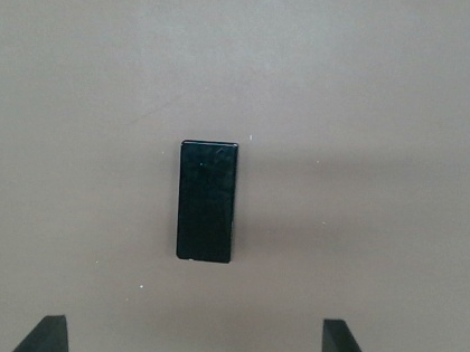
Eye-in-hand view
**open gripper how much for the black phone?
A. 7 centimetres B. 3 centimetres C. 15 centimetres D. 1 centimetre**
A

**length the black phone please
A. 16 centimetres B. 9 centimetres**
A

